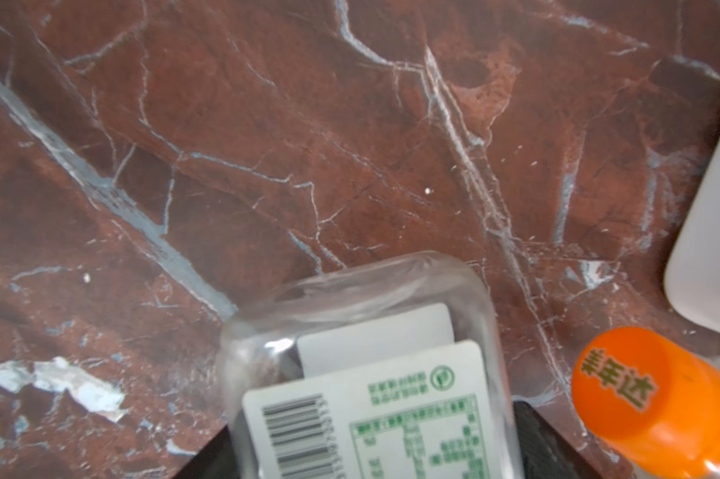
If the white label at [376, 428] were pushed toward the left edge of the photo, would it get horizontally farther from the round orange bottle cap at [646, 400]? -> Yes
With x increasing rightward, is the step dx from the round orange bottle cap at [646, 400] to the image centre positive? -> No
